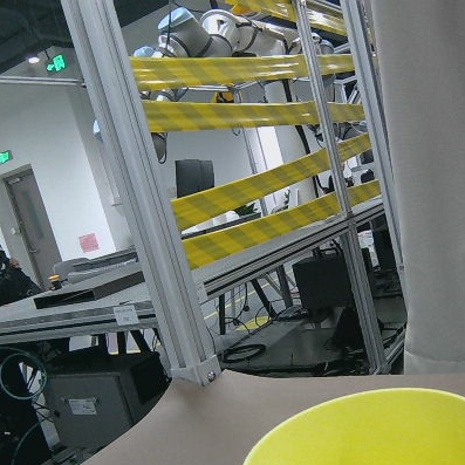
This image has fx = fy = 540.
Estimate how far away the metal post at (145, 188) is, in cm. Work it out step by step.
True size ≈ 3.8 cm
Endpoints: (120, 196), (162, 184)
Apparent size = √((162 - 120)² + (196 - 184)²) = 44 px
Depth = focal length × true size / apparent size = 540 × 3.8 / 44 = 46.6 cm
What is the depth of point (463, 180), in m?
0.945
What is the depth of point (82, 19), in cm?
44.5
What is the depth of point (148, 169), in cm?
48.1
